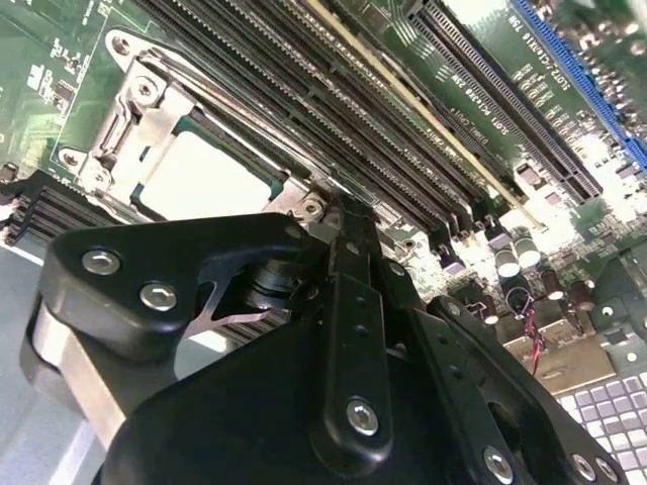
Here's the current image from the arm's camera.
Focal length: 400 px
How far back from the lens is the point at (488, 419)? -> 0.073 m.
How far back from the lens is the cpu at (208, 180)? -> 0.147 m.
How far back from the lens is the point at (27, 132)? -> 0.150 m.
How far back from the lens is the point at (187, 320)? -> 0.070 m.
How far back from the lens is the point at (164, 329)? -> 0.066 m.
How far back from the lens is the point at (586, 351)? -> 0.170 m.
